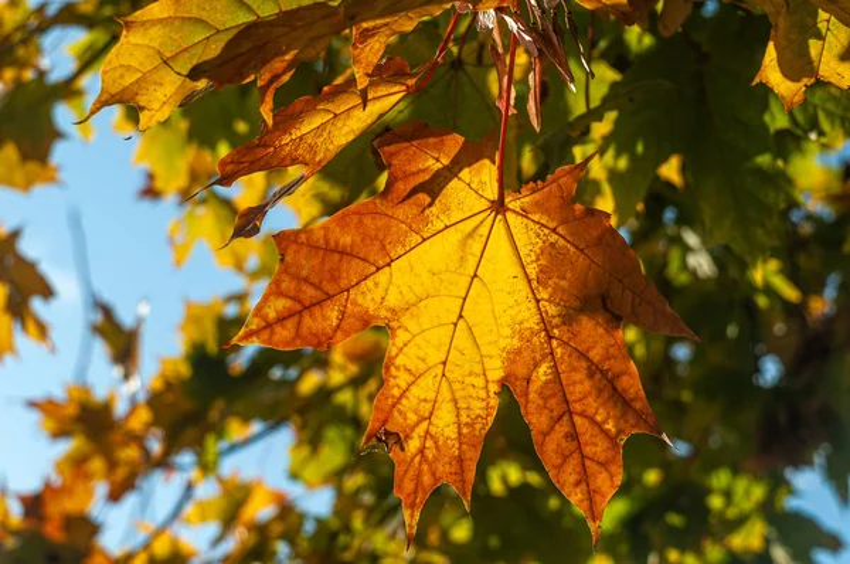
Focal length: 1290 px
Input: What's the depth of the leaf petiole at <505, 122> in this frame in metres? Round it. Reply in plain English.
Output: 0.37 m.
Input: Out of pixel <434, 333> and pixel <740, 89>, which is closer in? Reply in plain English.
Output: It's pixel <434, 333>.
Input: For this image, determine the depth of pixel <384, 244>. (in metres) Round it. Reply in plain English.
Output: Maybe 0.37 m.
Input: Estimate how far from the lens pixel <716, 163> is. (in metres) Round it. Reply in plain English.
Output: Pixel <716, 163> sits about 0.47 m away.
